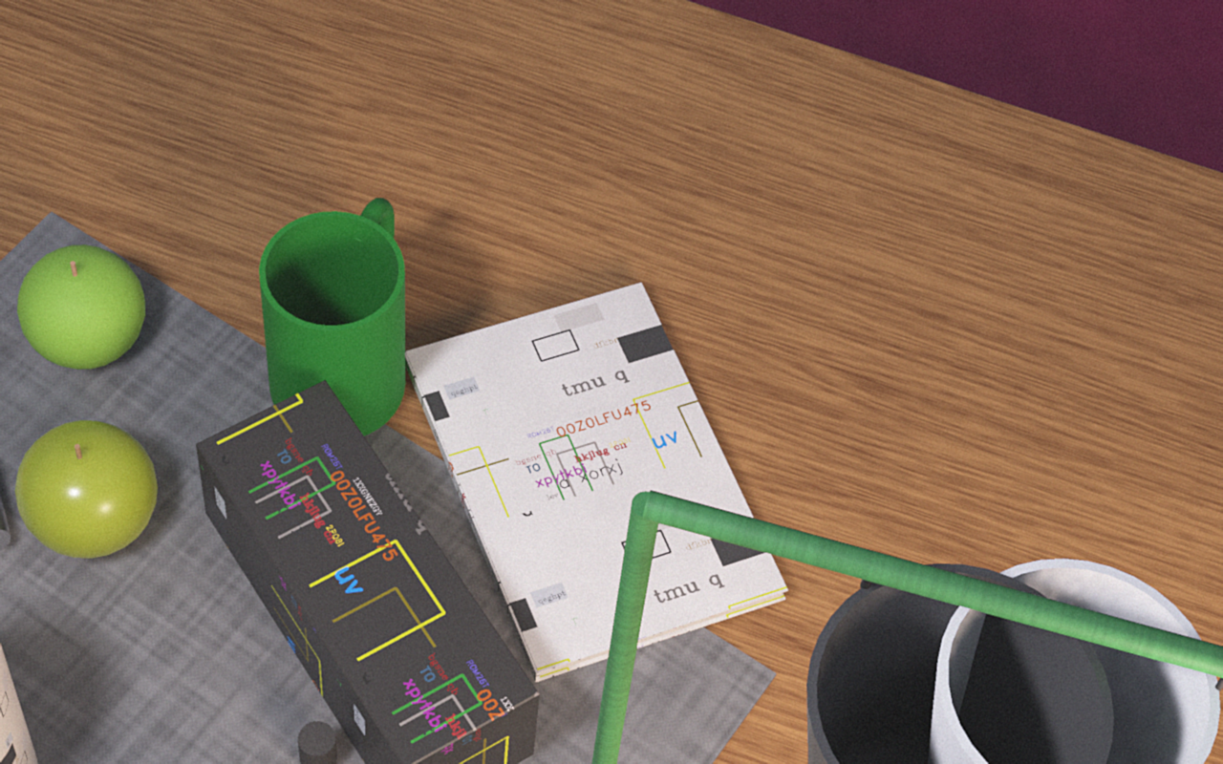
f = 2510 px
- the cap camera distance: 1.2 meters
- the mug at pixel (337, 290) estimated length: 0.1 meters
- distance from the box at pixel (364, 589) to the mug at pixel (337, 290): 0.2 meters
